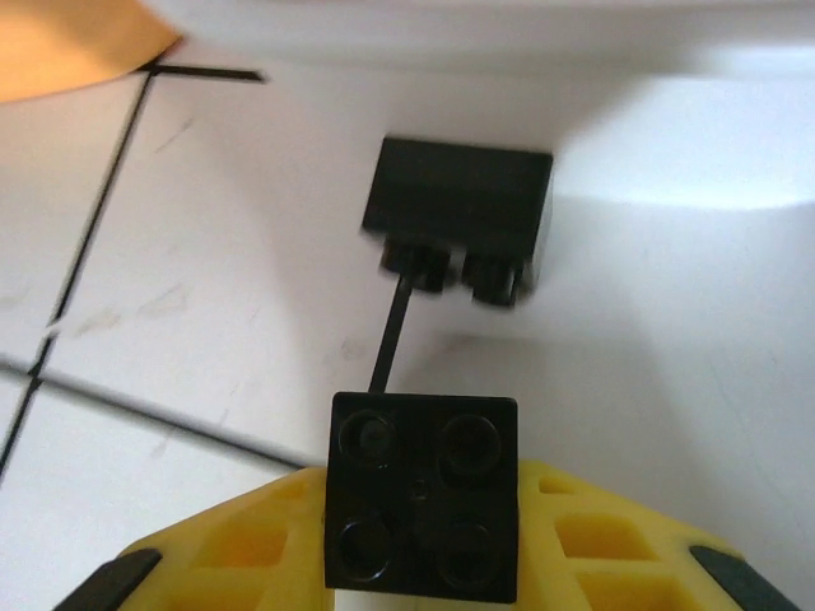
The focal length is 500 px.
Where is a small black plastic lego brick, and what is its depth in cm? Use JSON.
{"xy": [423, 465], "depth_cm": 7.9}
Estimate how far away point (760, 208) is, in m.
0.103
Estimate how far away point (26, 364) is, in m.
0.144
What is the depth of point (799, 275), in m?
0.100
